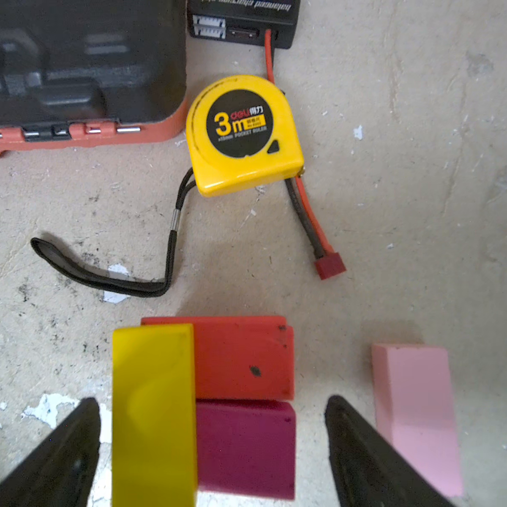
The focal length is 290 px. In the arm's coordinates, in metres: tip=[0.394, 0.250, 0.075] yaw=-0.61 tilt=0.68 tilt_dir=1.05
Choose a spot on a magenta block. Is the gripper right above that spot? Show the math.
Magenta block: pixel (246, 432)
Going straight down, the gripper lands at: (211, 399)
Offset right in the image ≈ 0.013 m
Offset up in the image ≈ -0.012 m
Image right, in the arm's axes = (cos(yaw), sin(yaw)) = (cos(-0.61), sin(-0.61)) = (0.820, -0.573)
Image up, in the arm's axes = (-sin(yaw), cos(yaw)) = (0.573, 0.820)
Move = offset right × image right + offset up × image up = 0.013 × (0.820, -0.573) + (-0.012) × (0.573, 0.820) = (0.004, -0.017) m
New position = tip + move = (0.394, 0.250) + (0.004, -0.017) = (0.398, 0.233) m
Length of the move = √(0.004² + (-0.017)²) = 0.017 m
Lined up (within 0.02 m)? 0.017 < 0.02, so yes
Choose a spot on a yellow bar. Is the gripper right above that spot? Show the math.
Yellow bar: pixel (154, 351)
Going straight down, the gripper lands at: (211, 399)
Offset right in the image ≈ -0.020 m
Offset up in the image ≈ 0.018 m
Image right, in the arm's axes = (cos(yaw), sin(yaw)) = (cos(-0.61), sin(-0.61)) = (0.820, -0.573)
Image up, in the arm's axes = (-sin(yaw), cos(yaw)) = (0.573, 0.820)
Move = offset right × image right + offset up × image up = -0.020 × (0.820, -0.573) + 0.018 × (0.573, 0.820) = (-0.006, 0.026) m
New position = tip + move = (0.394, 0.250) + (-0.006, 0.026) = (0.388, 0.276) m
Length of the move = √((-0.006)² + 0.026²) = 0.027 m
Lined up (within 0.02 m)? 0.027 ≥ 0.02, so no
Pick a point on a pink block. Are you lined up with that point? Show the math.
Pink block: pixel (415, 421)
Going straight down, the gripper lands at: (211, 399)
Offset right in the image ≈ 0.095 m
Offset up in the image ≈ -0.017 m
Image right, in the arm's axes = (cos(yaw), sin(yaw)) = (cos(-0.61), sin(-0.61)) = (0.820, -0.573)
Image up, in the arm's axes = (-sin(yaw), cos(yaw)) = (0.573, 0.820)
Move = offset right × image right + offset up × image up = 0.095 × (0.820, -0.573) + (-0.017) × (0.573, 0.820) = (0.068, -0.068) m
New position = tip + move = (0.394, 0.250) + (0.068, -0.068) = (0.462, 0.182) m
Length of the move = √(0.068² + (-0.068)²) = 0.096 m
Lined up (within 0.02 m)? 0.096 ≥ 0.02, so no
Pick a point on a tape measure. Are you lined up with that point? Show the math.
Tape measure: pixel (241, 129)
Going straight down, the gripper lands at: (211, 399)
Offset right in the image ≈ 0.016 m
Offset up in the image ≈ 0.119 m
Image right, in the arm's axes = (cos(yaw), sin(yaw)) = (cos(-0.61), sin(-0.61)) = (0.820, -0.573)
Image up, in the arm's axes = (-sin(yaw), cos(yaw)) = (0.573, 0.820)
Move = offset right × image right + offset up × image up = 0.016 × (0.820, -0.573) + 0.119 × (0.573, 0.820) = (0.081, 0.088) m
New position = tip + move = (0.394, 0.250) + (0.081, 0.088) = (0.475, 0.338) m
Length of the move = √(0.081² + 0.088²) = 0.120 m
Lined up (within 0.02 m)? 0.120 ≥ 0.02, so no
